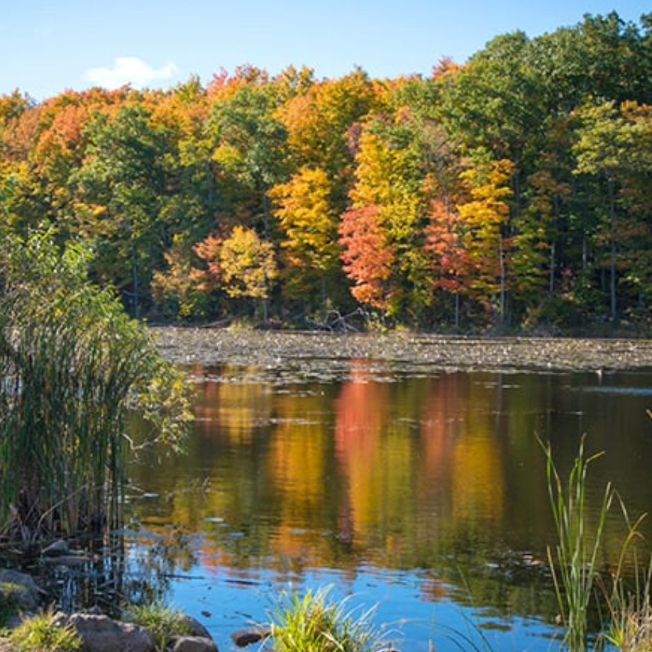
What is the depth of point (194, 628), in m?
8.992
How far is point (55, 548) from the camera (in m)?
11.836
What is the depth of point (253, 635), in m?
9.258
